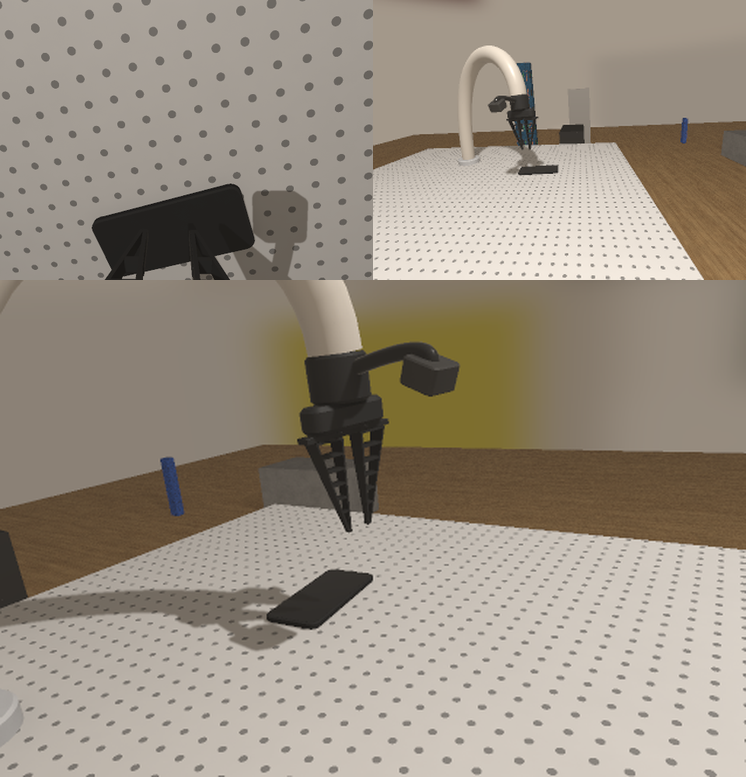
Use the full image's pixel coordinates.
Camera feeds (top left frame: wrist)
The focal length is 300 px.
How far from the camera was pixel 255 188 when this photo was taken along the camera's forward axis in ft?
0.906

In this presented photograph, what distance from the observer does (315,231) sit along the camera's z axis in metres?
0.292

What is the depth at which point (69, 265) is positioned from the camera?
30.9cm

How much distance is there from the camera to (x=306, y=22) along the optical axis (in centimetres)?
22.7

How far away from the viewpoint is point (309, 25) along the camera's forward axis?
22.8 centimetres

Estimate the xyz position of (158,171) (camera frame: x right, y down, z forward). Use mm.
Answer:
(-26, 28, 270)

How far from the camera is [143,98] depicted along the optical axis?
0.247 meters

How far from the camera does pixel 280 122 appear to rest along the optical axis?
0.254m

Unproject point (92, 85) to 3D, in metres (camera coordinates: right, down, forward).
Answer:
(-0.077, -0.045, 0.243)

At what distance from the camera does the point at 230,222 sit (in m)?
0.279

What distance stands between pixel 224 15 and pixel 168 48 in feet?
0.155

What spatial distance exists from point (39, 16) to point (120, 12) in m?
0.063

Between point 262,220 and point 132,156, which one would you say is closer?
point 132,156

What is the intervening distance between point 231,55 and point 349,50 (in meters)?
0.088

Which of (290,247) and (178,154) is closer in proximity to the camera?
(178,154)

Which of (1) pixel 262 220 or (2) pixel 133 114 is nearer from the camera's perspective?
(2) pixel 133 114

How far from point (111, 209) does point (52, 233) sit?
69mm
